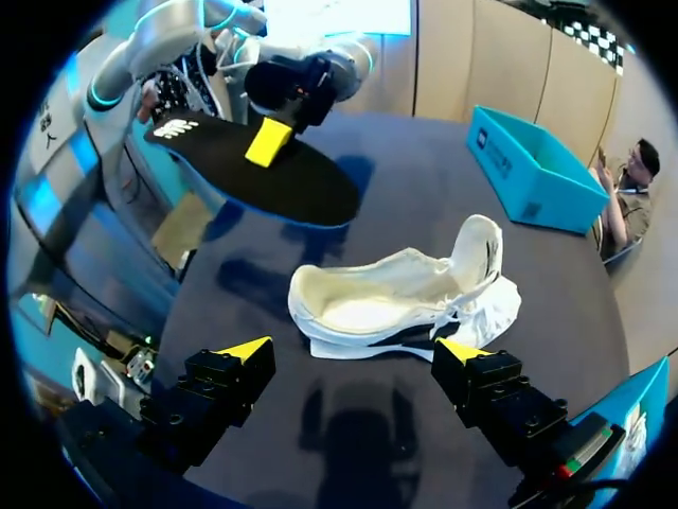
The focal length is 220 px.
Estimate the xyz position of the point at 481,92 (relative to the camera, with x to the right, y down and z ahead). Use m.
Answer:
(1.183, -1.560, 1.372)

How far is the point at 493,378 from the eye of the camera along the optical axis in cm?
6.4

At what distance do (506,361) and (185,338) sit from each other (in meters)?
0.40

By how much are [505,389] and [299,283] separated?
16.5cm

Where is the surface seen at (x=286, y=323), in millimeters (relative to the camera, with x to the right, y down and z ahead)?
(-92, 86, 286)

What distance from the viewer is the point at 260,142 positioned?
0.15 metres

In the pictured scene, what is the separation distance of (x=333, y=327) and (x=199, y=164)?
0.587ft

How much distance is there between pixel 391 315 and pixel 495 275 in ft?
0.50

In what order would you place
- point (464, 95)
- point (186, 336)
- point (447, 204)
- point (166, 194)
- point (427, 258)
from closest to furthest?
point (427, 258) → point (186, 336) → point (447, 204) → point (464, 95) → point (166, 194)

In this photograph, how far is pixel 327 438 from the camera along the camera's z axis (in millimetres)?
198

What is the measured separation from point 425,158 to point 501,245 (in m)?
0.47

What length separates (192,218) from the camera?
64.11 inches

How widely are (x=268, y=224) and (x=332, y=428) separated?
0.36 meters

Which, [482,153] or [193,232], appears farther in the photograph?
[193,232]

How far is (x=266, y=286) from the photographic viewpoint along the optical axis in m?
0.32

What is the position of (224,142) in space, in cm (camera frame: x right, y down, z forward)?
(-10.8, -9.8, 14.4)

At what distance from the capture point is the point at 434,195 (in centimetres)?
42.9

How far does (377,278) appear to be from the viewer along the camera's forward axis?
24.0 cm

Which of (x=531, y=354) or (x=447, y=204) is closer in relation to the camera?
(x=531, y=354)

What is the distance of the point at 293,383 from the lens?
0.24 m

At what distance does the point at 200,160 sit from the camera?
0.424 ft

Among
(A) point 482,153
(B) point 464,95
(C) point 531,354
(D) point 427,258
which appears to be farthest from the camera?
(B) point 464,95

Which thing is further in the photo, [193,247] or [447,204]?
[193,247]
